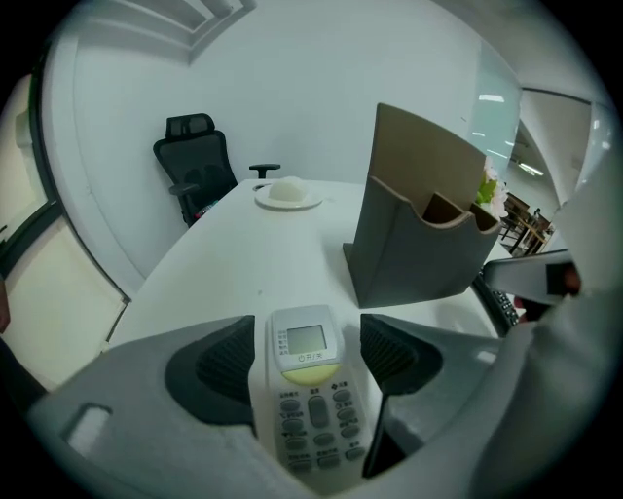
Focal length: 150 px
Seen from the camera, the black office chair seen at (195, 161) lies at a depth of 74.0 centimetres.
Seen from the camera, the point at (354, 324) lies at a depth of 11.8 centimetres.
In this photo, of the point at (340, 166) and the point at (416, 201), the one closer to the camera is the point at (416, 201).
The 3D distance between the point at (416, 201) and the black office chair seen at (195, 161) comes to 118.4 centimetres.
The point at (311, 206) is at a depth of 28.4 centimetres.
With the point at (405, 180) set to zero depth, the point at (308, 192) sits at 20.6 centimetres.
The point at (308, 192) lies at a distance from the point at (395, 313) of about 28.7 centimetres.
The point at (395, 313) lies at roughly 12.6 centimetres from the camera.
